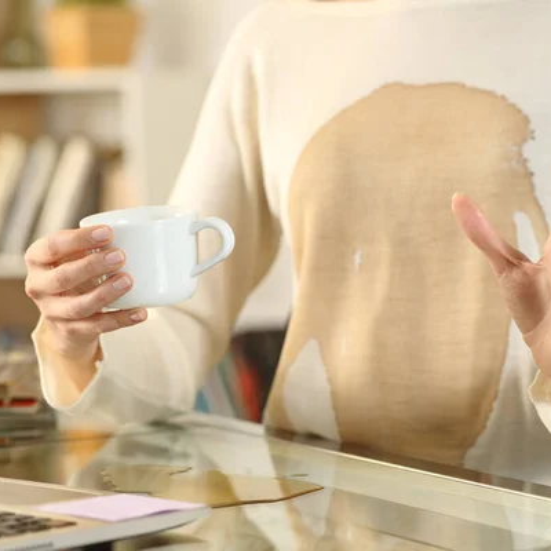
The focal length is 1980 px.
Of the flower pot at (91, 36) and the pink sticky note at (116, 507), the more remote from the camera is the flower pot.
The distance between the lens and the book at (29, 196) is 317cm.
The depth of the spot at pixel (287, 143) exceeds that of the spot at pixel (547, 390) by 22cm.
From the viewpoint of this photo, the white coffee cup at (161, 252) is 127cm away.
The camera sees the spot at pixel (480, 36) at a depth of 150cm.
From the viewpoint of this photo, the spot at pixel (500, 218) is 145cm away.
